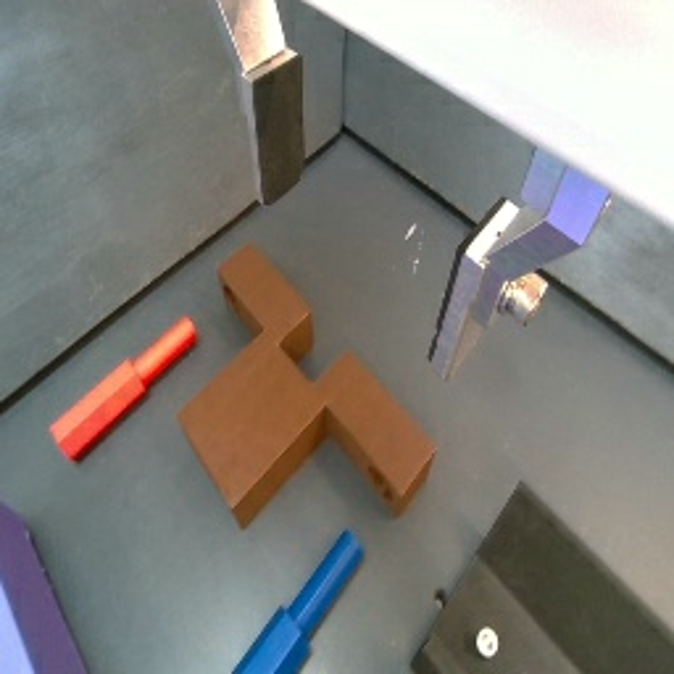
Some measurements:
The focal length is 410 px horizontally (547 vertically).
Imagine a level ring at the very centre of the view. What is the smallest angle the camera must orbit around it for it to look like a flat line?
53 degrees.
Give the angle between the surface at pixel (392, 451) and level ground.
1 degree.
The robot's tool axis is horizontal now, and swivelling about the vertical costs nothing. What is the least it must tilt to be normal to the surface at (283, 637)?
88 degrees.
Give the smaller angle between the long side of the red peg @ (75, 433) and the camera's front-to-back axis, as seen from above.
44 degrees.
